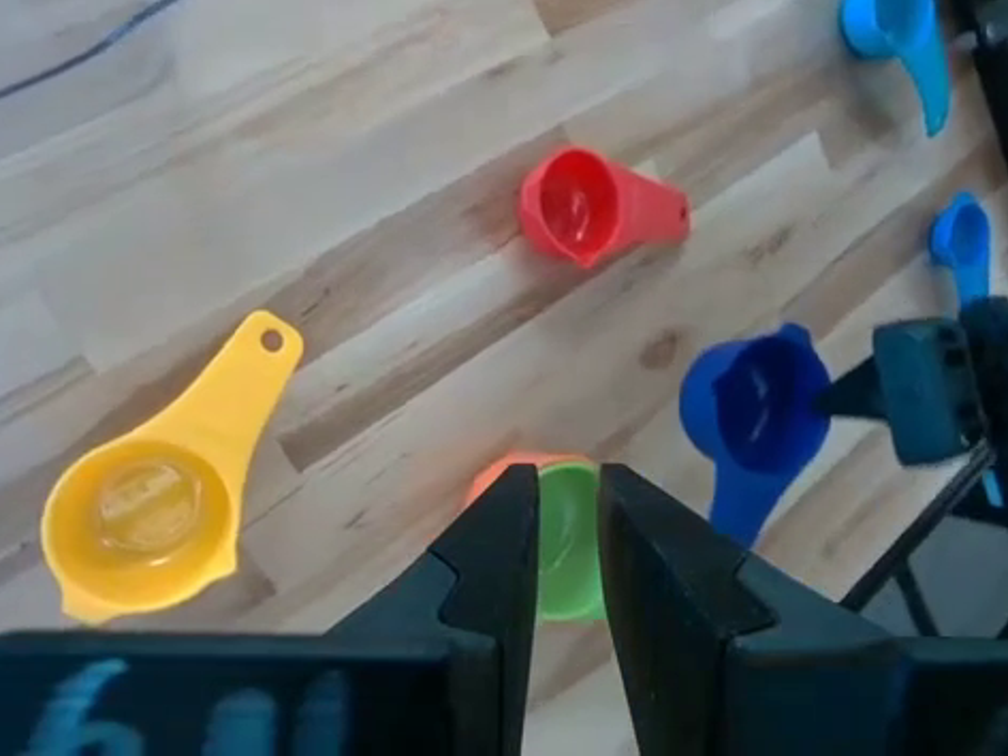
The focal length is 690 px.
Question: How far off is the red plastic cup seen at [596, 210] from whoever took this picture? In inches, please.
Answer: 15.8

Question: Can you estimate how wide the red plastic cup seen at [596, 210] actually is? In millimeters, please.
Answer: 63

